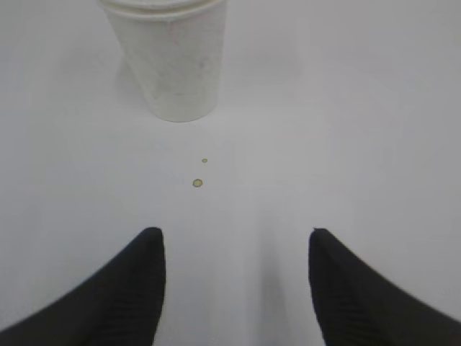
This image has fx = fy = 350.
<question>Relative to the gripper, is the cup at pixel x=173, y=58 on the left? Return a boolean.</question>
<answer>True</answer>
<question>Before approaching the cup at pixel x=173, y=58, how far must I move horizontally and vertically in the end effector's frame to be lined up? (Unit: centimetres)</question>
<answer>3.6 centimetres to the left, 5.5 centimetres up.</answer>
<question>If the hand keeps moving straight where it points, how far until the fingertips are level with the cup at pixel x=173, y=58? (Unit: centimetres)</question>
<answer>Approx. 10.8 centimetres.</answer>
